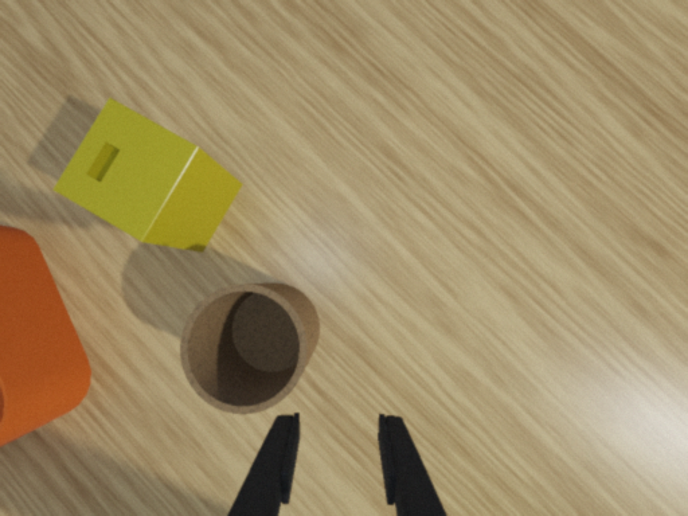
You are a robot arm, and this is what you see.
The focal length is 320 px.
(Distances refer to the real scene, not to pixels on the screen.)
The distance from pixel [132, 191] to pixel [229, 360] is 4.8 inches.
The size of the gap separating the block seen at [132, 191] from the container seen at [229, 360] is 1.8 inches.
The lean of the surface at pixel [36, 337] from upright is 0°.
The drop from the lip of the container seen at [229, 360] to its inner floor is 2.5 inches.
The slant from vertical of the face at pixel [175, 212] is 0°.
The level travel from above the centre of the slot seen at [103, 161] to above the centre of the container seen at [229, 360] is 5.2 inches.
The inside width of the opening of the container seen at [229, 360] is 2.5 inches.
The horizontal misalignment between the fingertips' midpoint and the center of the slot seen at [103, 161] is 6.9 inches.
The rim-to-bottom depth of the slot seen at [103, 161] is 0.3 inches.
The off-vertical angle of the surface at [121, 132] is 90°.
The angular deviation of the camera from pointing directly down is 4°.
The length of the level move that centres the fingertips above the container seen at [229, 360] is 2.2 inches.
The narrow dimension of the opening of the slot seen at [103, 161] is 0.4 inches.
